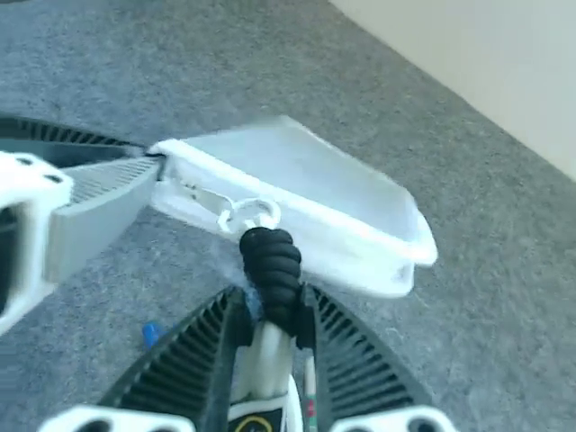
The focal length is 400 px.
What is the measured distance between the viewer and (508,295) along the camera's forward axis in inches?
12.69

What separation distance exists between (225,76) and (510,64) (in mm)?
313

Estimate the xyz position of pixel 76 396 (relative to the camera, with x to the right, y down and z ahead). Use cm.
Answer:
(-12.4, 10.1, 22.7)

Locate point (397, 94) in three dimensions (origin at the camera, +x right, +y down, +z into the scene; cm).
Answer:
(11.9, -14.8, 49.6)

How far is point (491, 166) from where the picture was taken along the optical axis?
0.433m

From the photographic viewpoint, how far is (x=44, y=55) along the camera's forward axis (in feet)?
1.408

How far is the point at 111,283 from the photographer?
0.900 ft

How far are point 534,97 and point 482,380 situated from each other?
31.5 centimetres

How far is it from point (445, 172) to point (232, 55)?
28.6 centimetres

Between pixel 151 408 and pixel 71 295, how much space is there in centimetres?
22.2

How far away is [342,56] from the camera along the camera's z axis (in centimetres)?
53.4

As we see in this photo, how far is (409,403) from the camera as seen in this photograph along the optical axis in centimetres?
8.1

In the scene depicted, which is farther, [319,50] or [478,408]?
[319,50]

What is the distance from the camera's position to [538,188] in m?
0.423

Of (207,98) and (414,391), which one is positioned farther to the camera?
(207,98)

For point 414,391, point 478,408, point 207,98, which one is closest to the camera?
point 414,391

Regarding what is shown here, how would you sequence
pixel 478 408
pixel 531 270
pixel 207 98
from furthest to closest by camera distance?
pixel 207 98 → pixel 531 270 → pixel 478 408

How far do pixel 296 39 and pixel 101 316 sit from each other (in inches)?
16.95

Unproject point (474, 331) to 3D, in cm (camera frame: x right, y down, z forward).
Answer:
(12.6, 8.3, 29.4)

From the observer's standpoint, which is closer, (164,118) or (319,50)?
(164,118)

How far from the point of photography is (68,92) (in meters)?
0.400

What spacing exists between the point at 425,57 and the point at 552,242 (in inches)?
10.89

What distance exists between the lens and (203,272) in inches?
11.51
